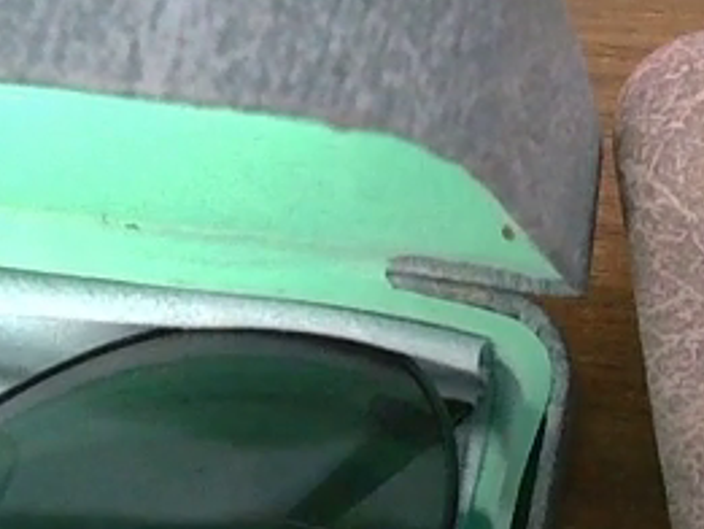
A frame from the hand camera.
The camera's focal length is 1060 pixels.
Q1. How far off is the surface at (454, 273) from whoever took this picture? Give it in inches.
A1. 4.0 inches

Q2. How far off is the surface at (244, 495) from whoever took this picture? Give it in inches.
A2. 4.3 inches

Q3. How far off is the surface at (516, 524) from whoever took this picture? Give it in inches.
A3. 4.1 inches

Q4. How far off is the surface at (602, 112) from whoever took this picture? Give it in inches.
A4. 4.9 inches

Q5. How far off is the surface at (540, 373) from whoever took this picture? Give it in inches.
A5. 4.2 inches

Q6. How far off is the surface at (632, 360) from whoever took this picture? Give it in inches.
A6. 4.7 inches

